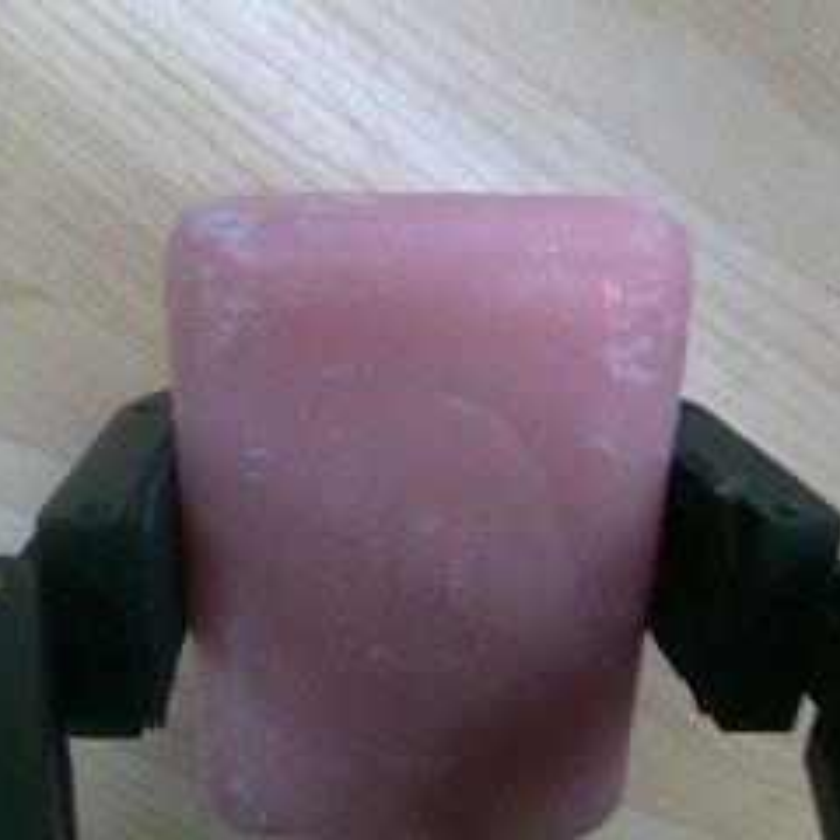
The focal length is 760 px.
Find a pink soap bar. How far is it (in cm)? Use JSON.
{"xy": [428, 341], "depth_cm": 7.1}
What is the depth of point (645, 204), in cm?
7.2
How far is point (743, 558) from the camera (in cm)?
7.3
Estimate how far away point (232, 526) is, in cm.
7.8
